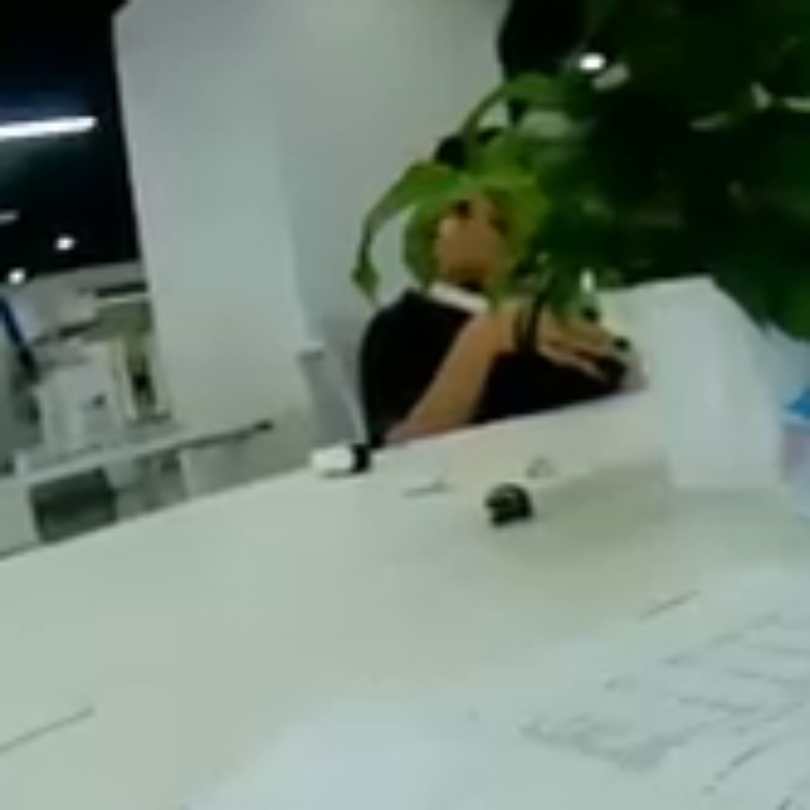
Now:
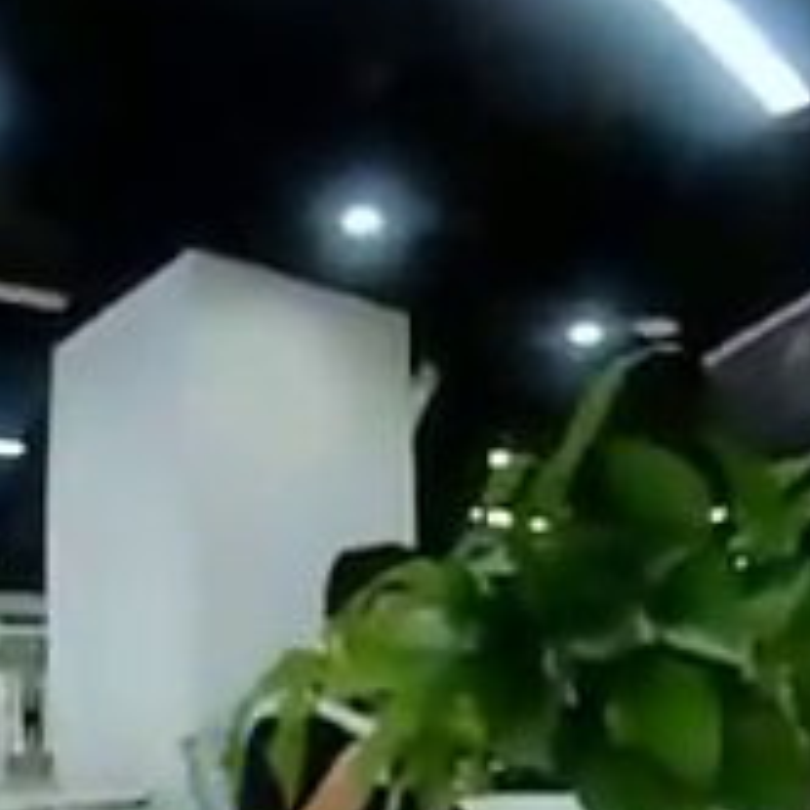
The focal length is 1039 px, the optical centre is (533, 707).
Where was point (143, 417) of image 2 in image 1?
[215, 62]
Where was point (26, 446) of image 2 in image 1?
[98, 117]
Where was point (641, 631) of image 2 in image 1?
[759, 100]
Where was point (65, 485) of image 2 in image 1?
[145, 145]
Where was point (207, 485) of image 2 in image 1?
[293, 115]
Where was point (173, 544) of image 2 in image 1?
[265, 176]
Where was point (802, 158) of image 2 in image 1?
out of view
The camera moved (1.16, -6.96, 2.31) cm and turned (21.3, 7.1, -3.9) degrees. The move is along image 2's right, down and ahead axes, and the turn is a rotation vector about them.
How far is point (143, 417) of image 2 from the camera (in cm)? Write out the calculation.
Same point in image 1: (215, 62)
Lens distortion: too large to triangulate
Estimated depth ~ 328.9 cm
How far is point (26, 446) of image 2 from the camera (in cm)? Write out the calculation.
Same point in image 1: (98, 117)
Lens distortion: too large to triangulate
Estimated depth ~ 449.5 cm
